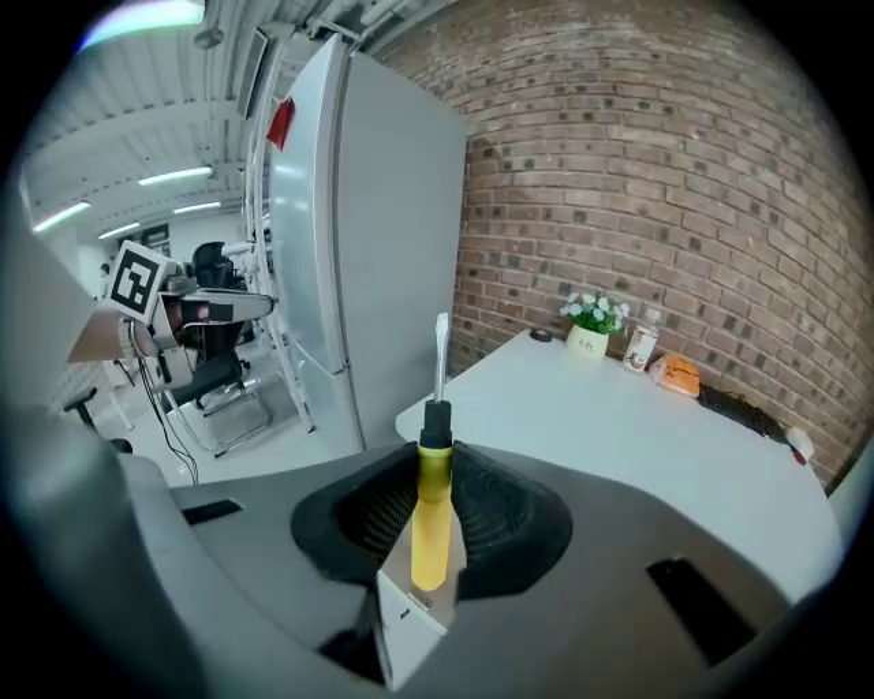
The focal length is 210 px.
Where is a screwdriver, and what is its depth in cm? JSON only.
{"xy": [430, 526], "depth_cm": 9.9}
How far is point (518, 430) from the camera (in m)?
0.304
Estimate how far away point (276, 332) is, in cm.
82.0
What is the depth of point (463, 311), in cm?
91.7
